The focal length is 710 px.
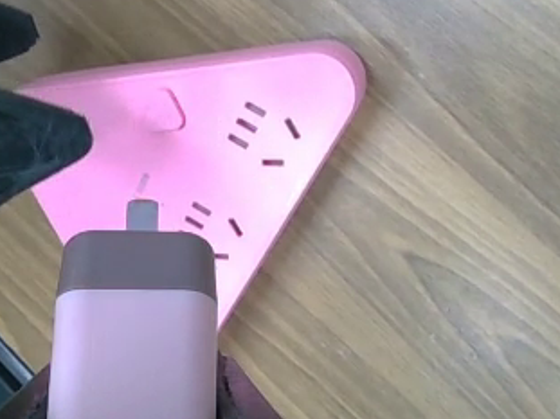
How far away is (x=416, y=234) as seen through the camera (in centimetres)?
27.1

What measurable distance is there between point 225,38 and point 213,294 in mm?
180

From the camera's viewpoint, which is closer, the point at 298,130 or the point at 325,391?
the point at 298,130

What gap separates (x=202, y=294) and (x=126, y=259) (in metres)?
0.01

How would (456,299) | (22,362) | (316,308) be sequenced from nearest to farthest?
(456,299), (316,308), (22,362)

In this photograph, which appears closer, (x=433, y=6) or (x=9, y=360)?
(x=433, y=6)

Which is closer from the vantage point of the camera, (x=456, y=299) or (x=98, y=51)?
(x=456, y=299)

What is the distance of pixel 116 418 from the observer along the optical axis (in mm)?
101

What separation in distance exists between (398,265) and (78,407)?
0.19m

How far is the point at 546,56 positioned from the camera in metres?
0.24

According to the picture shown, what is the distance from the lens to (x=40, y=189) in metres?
0.27

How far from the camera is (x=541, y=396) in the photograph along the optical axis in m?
0.27

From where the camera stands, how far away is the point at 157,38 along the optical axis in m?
0.29

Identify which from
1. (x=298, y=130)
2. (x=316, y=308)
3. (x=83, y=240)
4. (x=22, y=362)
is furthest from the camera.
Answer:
(x=22, y=362)

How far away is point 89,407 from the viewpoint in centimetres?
10.1

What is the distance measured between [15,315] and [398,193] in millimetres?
206

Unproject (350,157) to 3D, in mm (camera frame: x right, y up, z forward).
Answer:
(25, 19, 273)

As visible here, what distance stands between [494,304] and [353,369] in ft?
0.20

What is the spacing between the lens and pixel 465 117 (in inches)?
10.09

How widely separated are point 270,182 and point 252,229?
1.9 centimetres

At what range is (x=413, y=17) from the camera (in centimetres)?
25.5

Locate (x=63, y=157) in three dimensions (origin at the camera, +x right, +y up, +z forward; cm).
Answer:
(-6.3, 1.6, 20.5)

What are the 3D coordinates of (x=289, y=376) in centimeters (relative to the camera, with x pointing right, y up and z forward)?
(0.4, -7.1, 30.3)
